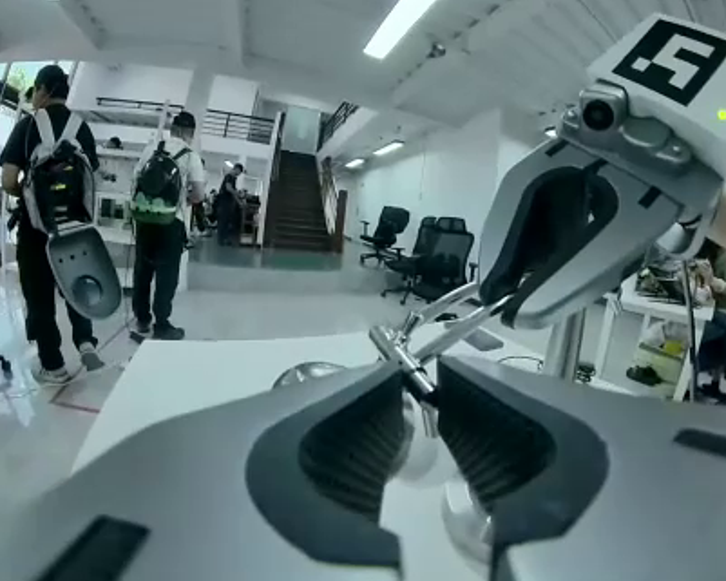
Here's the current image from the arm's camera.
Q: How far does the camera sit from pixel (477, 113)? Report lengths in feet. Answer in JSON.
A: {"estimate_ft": 10.4}
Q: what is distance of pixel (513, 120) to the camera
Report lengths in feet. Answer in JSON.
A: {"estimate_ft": 9.5}
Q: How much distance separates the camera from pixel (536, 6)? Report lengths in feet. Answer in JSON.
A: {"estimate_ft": 3.2}
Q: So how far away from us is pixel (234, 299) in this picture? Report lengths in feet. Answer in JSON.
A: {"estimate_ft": 10.9}
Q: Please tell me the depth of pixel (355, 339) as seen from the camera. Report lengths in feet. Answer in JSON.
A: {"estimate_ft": 2.4}
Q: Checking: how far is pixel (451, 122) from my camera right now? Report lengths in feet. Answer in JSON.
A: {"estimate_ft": 11.3}
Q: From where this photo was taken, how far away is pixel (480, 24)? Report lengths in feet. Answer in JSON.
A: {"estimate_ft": 4.7}
